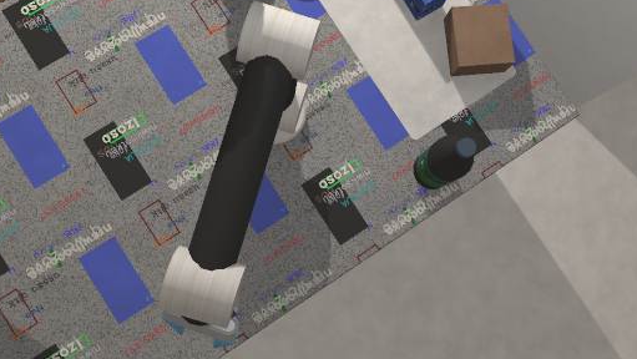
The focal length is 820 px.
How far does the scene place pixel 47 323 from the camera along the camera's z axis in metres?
1.515

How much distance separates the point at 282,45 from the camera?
3.761 ft

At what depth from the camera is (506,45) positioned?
152.4 centimetres

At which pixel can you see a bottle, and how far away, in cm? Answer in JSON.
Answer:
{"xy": [444, 161], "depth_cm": 135.4}

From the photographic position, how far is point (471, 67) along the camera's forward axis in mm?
1535

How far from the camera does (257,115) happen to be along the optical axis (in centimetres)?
115.5

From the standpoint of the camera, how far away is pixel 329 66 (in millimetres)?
1587

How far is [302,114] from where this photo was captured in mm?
1540

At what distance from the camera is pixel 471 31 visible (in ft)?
5.001

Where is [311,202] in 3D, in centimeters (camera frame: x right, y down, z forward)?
(-1.3, 4.3, 155.8)

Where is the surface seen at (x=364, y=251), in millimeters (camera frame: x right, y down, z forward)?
(87, 134, 1552)

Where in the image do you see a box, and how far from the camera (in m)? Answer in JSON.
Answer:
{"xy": [479, 39], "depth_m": 1.523}
